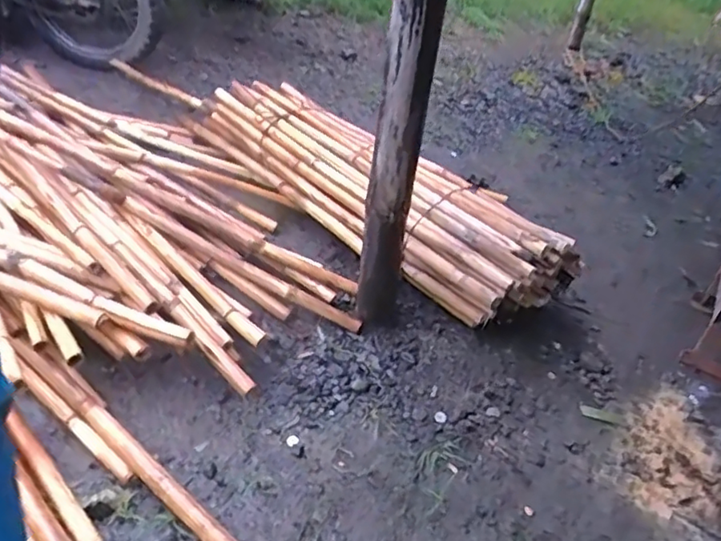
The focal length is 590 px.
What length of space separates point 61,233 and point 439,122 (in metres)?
1.629

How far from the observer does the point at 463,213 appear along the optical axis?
4.496ft

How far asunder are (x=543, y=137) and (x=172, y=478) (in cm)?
179.1

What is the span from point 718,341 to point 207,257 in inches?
46.70

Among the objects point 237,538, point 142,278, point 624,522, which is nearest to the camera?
point 237,538

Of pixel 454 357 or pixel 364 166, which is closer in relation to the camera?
pixel 454 357

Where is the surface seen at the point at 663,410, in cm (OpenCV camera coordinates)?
(66.6, 30.7, 129.8)

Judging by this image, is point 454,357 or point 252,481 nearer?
point 252,481

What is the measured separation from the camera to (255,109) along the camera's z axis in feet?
5.628

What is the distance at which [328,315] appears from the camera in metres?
1.345

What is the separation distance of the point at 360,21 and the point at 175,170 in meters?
1.484

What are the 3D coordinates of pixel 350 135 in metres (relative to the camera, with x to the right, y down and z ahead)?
(-0.028, -0.371, 1.625)

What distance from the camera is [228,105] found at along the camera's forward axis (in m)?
1.754

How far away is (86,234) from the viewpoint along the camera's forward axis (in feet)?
4.091

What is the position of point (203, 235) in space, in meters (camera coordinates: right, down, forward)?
(-0.381, -0.085, 1.439)

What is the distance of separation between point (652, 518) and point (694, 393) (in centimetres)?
38.0

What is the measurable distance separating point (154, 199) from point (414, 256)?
0.641 meters

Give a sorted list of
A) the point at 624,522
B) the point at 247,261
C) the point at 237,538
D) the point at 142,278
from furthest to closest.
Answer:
the point at 247,261
the point at 142,278
the point at 624,522
the point at 237,538

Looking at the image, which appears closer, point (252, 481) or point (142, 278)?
point (252, 481)

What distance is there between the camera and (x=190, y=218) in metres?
1.447

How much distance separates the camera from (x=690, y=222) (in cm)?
195.9

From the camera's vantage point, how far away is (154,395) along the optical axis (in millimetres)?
1182

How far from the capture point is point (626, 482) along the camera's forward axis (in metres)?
1.133
